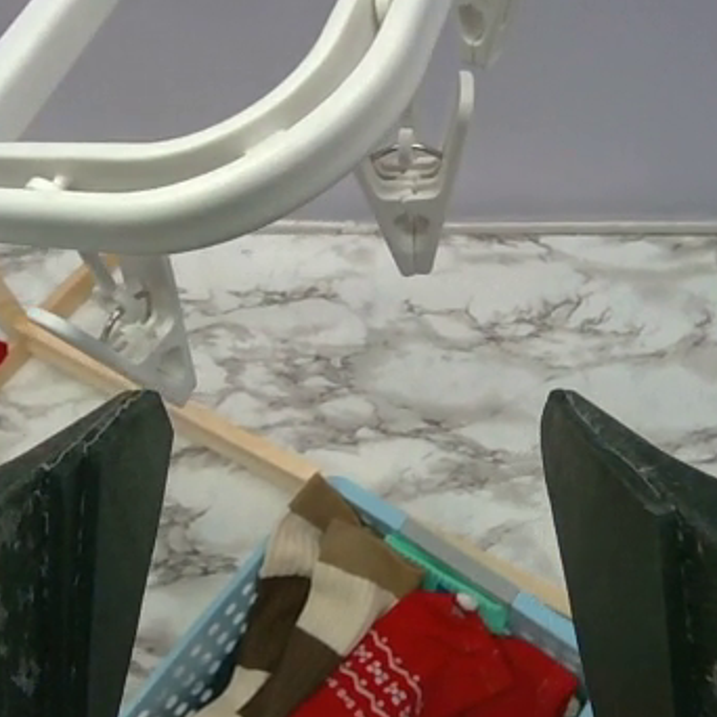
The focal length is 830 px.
**If the two objects were slid sideways until they lined up along the camera's line of sight, which would block the other from view, the red sock at (424, 665) or the white clip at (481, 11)? Format: JSON**
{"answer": "the white clip"}

**Were the photo reflected across its horizontal midline, where would the white clip end up, right or left? Format: JSON**
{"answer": "right"}

**A horizontal line sweeps down the photo from the top edge. Which of the red sock at (424, 665) or the white clip does it touch first? Format: JSON**
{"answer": "the white clip"}

**If the white clip were put where the red sock at (424, 665) is and the red sock at (424, 665) where the white clip is, would the red sock at (424, 665) be moving away from the camera? Format: JSON**
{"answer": "no"}

**Suppose the image is mirrored so that its left and right trade places. Is the white clip then on the right or left side? Format: JSON**
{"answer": "left"}

